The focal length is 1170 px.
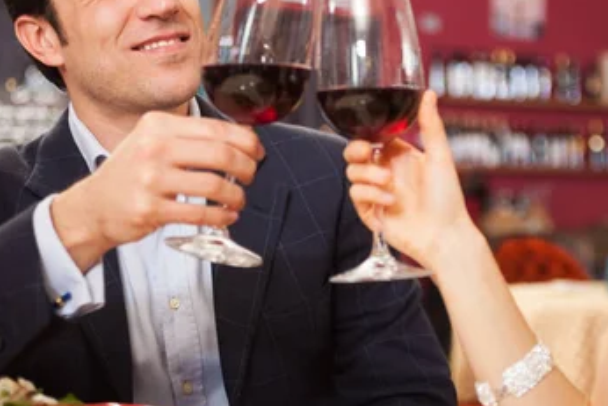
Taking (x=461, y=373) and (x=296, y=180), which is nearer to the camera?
(x=296, y=180)

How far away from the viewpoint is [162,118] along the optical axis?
1276 mm

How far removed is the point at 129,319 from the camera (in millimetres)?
1874

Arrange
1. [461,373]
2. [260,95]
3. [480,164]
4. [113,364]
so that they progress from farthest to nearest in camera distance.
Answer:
[480,164]
[461,373]
[113,364]
[260,95]

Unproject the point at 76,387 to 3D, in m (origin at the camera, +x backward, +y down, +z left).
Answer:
(-1.81, 0.28, 0.34)

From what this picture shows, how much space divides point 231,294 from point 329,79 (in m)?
0.62

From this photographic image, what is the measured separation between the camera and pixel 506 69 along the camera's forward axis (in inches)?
374

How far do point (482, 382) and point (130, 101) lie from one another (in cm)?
89

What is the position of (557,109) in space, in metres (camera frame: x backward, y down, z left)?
(-9.69, -0.78, -2.12)

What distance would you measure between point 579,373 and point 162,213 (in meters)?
2.75

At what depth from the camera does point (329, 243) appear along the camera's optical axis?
1964 millimetres

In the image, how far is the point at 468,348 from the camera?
134cm

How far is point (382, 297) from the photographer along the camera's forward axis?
1965mm

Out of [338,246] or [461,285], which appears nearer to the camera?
[461,285]

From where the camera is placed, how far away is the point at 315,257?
1.95 m

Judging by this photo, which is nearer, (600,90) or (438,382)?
(438,382)

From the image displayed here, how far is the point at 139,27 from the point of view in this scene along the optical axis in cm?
197

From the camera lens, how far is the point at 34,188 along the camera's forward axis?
195 cm

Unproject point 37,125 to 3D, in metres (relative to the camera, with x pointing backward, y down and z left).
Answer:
(-6.31, -0.41, 1.40)

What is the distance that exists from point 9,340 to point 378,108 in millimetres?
503

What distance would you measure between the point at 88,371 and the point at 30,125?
15.3ft

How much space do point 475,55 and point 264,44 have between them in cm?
825

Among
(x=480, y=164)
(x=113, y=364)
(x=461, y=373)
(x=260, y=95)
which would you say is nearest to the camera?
(x=260, y=95)
